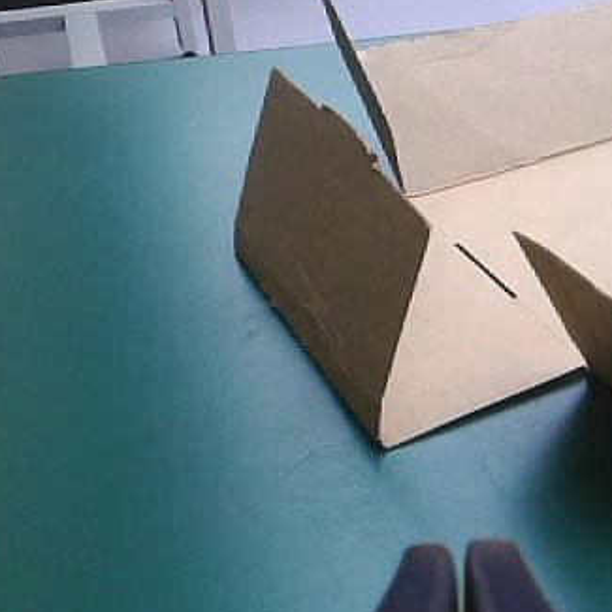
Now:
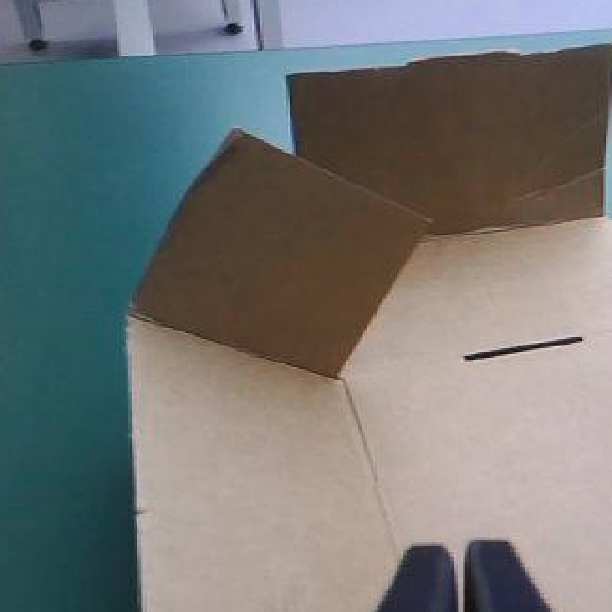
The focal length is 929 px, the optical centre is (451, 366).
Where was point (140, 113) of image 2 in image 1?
[93, 117]
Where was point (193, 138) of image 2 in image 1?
[147, 137]
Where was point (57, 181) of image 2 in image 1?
[12, 185]
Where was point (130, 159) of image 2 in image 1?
[85, 160]
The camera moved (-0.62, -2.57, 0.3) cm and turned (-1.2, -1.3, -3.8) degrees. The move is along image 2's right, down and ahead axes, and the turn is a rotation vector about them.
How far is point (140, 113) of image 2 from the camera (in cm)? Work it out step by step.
Match in image 1: (93, 117)
Lens distortion: small
Without the rotation = (93, 117) rotated by (1.2, 1.3, 3.8) degrees = (133, 76)
Shift in y = 76 − 113 = -37 px
Pixels from centre = 76 − 366 = -290 px
Depth = (focal length × move down − pixels from centre × move ahead) / shift = (929 × (-2.57) − (-290) × 0.3) / (-37) = (-2387.53 − (-87)) / (-37) = -2300.53 / (-37) = 62.2 cm
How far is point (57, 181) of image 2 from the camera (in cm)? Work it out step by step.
Match in image 1: (12, 185)
Lens distortion: small
Without the rotation = (12, 185) rotated by (1.2, 1.3, 3.8) degrees = (49, 139)
Shift in y = 139 − 181 = -42 px
Pixels from centre = 139 − 366 = -227 px
Depth = (focal length × move down − pixels from centre × move ahead) / shift = (929 × (-2.57) − (-227) × 0.3) / (-42) = (-2387.53 − (-68.1)) / (-42) = -2319.43 / (-42) = 55.2 cm
